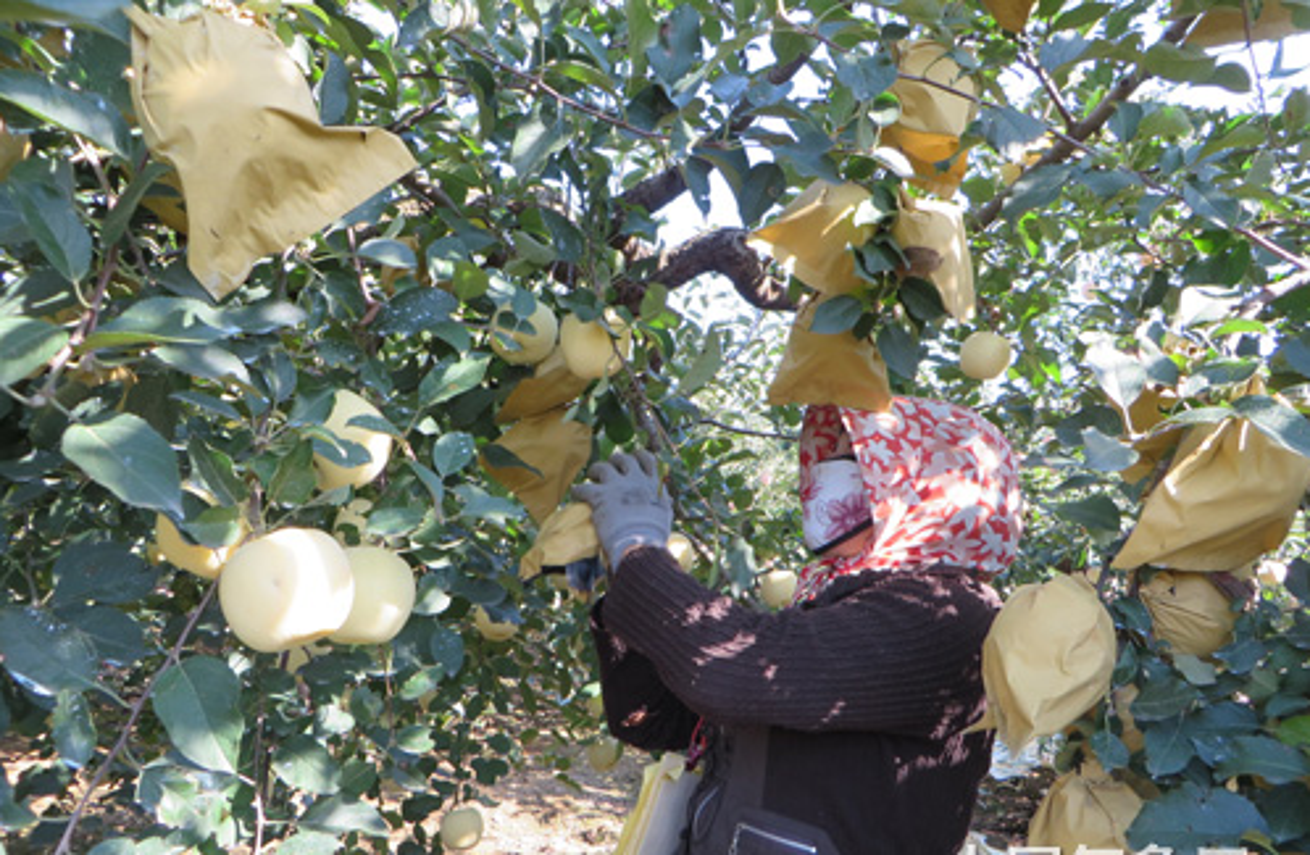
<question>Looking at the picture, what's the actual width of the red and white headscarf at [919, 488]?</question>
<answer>I'd say 0.3 metres.</answer>
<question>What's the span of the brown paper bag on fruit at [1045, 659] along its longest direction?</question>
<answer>I'd put the brown paper bag on fruit at [1045, 659] at 0.2 metres.</answer>
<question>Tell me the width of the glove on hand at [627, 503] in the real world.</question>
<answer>About 0.1 metres.</answer>
